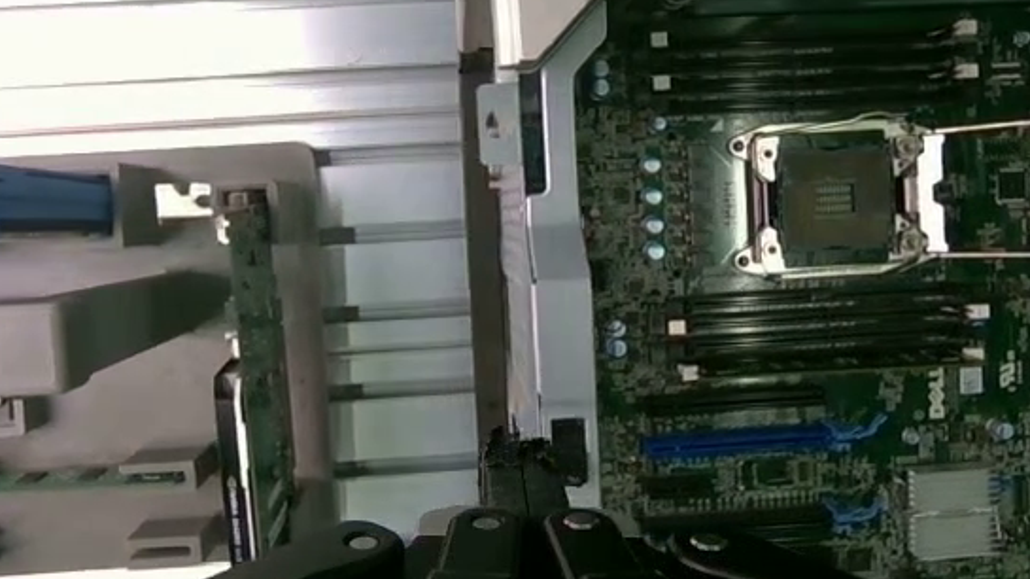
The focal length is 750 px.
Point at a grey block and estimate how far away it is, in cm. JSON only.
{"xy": [42, 347], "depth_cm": 22.9}
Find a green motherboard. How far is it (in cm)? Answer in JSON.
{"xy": [840, 324], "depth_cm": 36.5}
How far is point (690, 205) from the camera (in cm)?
36.0
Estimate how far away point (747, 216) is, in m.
0.362
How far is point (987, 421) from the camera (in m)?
0.371
